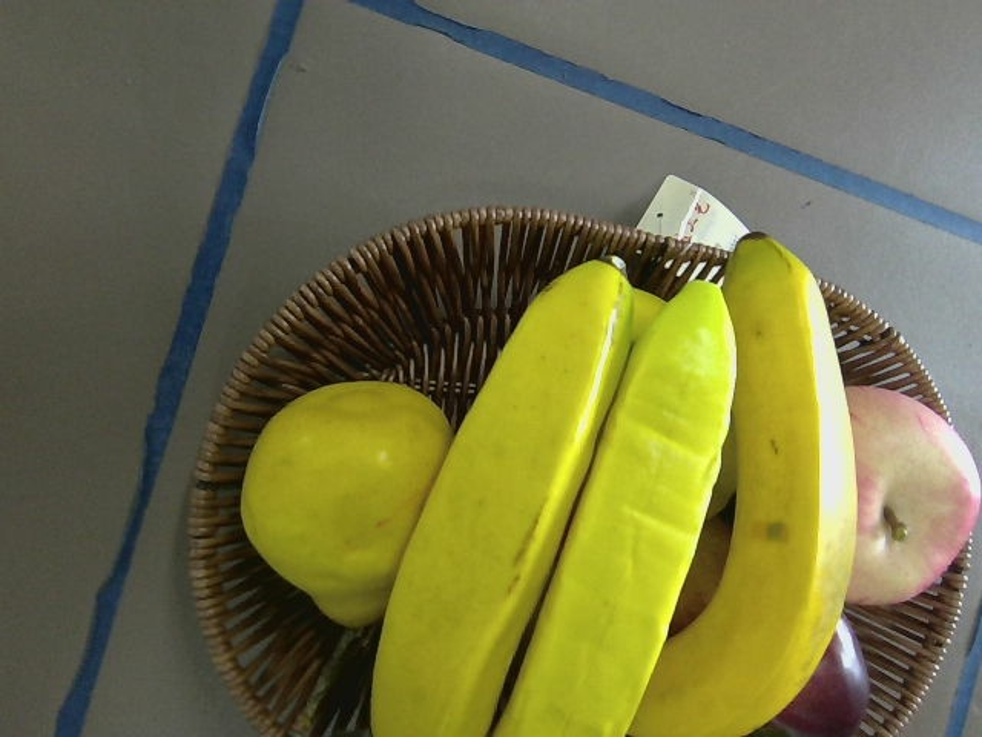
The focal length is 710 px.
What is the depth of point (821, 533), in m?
0.22
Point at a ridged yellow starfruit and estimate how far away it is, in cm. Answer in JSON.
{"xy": [629, 508], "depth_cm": 19.7}
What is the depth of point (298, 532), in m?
0.21
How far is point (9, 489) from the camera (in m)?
0.26
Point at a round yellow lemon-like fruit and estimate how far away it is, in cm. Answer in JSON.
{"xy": [330, 493], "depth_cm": 20.8}
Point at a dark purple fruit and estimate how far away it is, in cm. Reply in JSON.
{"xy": [837, 700], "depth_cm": 26.7}
